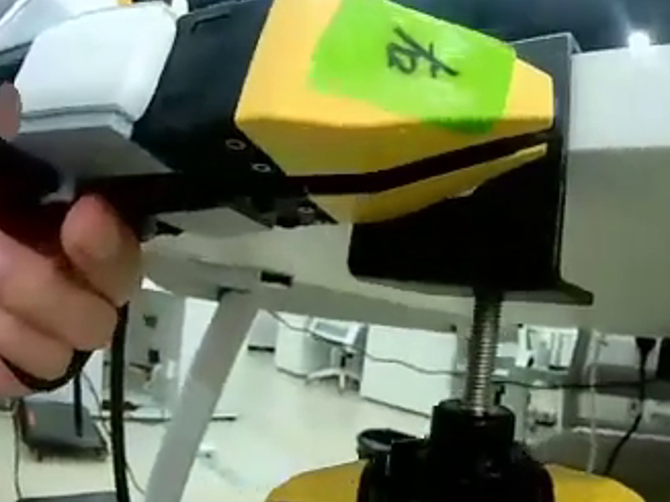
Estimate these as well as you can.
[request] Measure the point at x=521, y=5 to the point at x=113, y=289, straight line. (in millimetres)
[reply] ~3285 mm
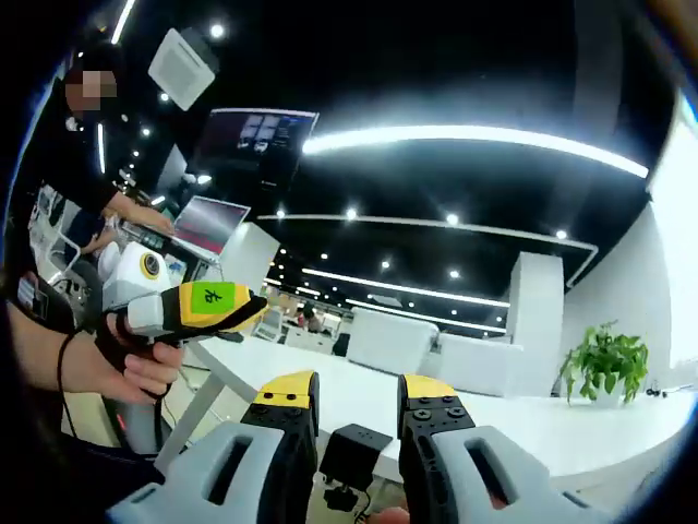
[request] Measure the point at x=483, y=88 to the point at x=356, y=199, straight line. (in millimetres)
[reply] ~2537 mm
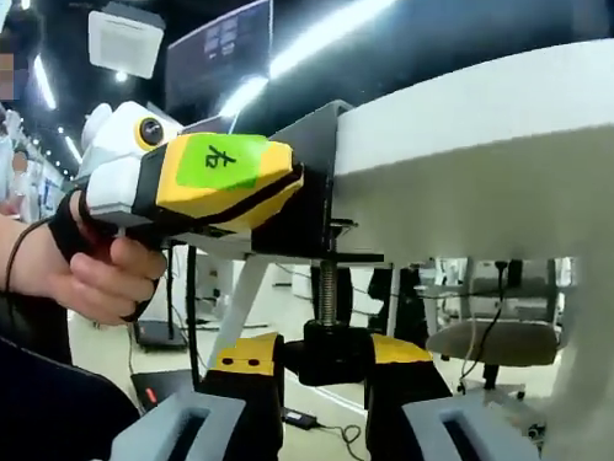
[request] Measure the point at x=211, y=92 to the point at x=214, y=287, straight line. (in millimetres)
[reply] ~1745 mm
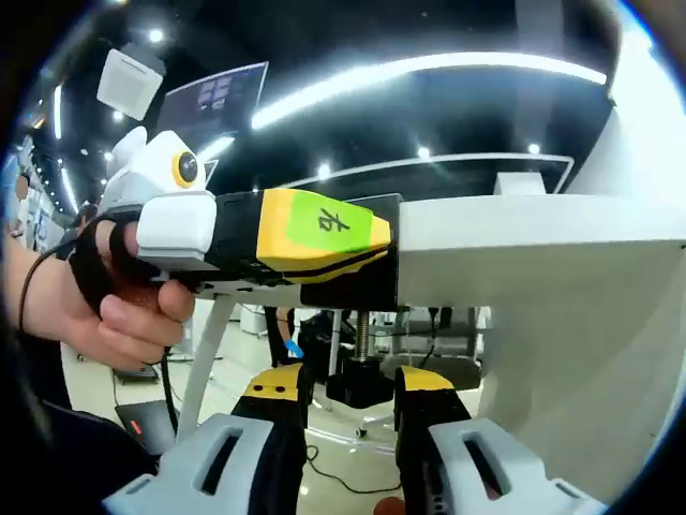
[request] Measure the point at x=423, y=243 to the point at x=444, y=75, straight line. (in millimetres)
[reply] ~2749 mm
